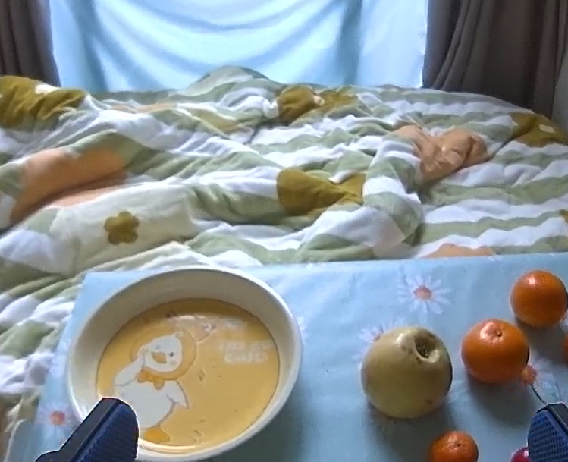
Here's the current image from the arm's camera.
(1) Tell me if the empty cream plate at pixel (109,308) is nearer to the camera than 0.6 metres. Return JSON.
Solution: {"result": true}
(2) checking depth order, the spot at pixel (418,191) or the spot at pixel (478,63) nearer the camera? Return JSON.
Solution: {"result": "spot at pixel (418,191)"}
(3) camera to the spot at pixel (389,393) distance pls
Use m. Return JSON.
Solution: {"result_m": 0.318}
